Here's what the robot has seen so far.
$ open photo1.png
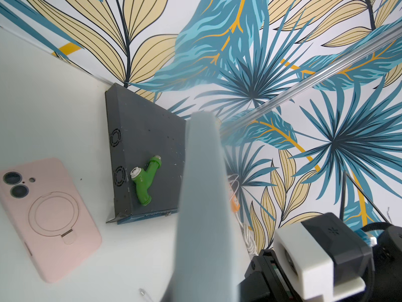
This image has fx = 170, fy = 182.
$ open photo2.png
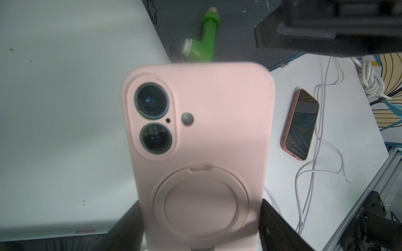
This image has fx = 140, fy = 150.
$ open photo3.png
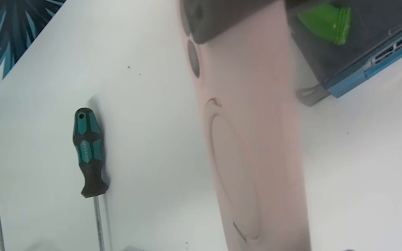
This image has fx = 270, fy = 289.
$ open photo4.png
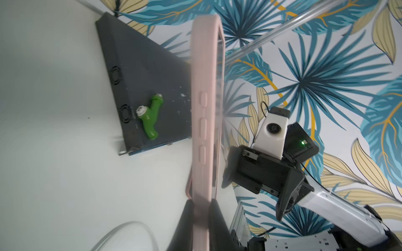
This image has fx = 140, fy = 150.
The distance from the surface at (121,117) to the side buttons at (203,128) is 11.1 in.
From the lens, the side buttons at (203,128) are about 2.8 in away.
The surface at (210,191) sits 3.1 in from the camera.
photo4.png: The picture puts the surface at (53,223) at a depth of 7.0 in.
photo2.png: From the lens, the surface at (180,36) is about 8.1 in away.
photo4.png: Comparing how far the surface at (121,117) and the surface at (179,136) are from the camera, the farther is the surface at (179,136).
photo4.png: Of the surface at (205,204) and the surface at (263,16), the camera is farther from the surface at (263,16).
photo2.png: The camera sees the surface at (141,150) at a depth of 2.8 in.
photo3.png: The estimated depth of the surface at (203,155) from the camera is 10.4 in.
